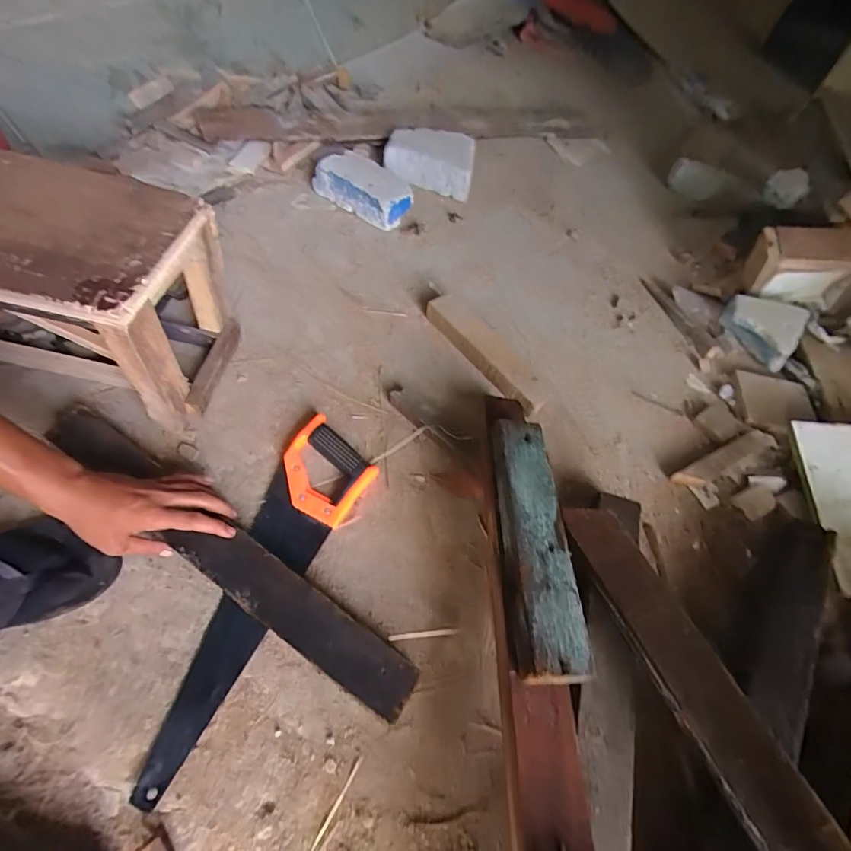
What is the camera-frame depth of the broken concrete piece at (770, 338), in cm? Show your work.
Edge pixels: (724, 308), (798, 345)
Physical size across the line of sight: about 15.7 cm
Size in pixels = sqrt((798 - 724)^2 + (345 - 308)^2) = 83 px
Focal length: about 440 px
Depth = focal length * physical size / size in pixels = 440 * 15.7 / 83 = 83.2 cm
